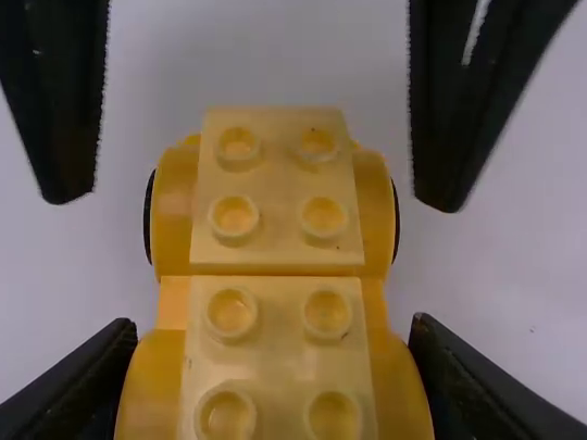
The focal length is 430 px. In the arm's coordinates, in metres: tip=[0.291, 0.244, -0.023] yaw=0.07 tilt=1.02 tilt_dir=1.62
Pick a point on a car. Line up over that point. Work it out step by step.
Car: pixel (277, 246)
Going straight down, the gripper lands at: (271, 340)
Offset right in the picture ≈ 0.002 m
Offset up in the picture ≈ 0.012 m
Picture right, in the arm's axes = (cos(yaw), sin(yaw)) = (cos(0.07), sin(0.07)) = (0.998, 0.070)
Picture up, in the arm's axes = (-sin(yaw), cos(yaw)) = (-0.070, 0.998)
Move = offset right · picture right + offset up · picture up = 0.002 · (0.998, 0.070) + 0.012 · (-0.070, 0.998) = (0.001, 0.012) m
Goal = tip + move = (0.291, 0.244) + (0.001, 0.012) = (0.292, 0.256) m
Length of the move = √(0.001² + 0.012²) = 0.012 m
Already lined up (within 0.02 m)? 0.012 < 0.02, so yes
